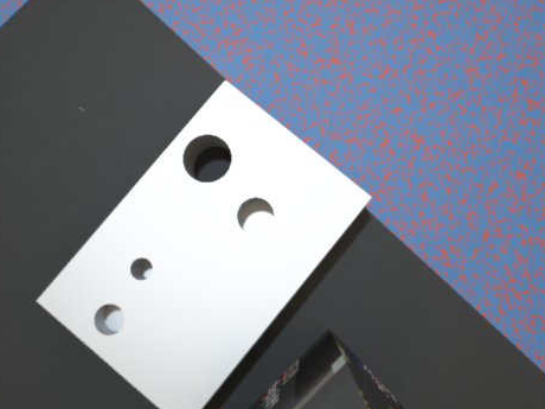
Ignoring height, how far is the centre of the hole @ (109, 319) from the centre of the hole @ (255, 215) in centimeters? 8.4 centimeters
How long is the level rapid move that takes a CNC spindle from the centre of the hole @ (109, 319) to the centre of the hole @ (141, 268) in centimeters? 2.8 centimeters
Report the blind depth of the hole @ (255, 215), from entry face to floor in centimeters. 2.2 centimeters
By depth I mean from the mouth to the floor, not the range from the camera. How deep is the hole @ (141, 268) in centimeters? 2.0 centimeters
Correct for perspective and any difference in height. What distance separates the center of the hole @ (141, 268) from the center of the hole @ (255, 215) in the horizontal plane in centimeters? 6.0 centimeters
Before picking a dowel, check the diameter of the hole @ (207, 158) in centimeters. 2.5 centimeters
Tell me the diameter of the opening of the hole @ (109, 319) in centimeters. 1.5 centimeters
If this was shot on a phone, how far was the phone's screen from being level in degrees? 6 degrees
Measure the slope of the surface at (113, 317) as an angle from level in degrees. 0 degrees
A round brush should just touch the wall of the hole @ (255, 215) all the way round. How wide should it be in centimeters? 1.8 centimeters
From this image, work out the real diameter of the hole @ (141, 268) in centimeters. 1.1 centimeters
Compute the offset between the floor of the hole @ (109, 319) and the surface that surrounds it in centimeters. 1.5 centimeters
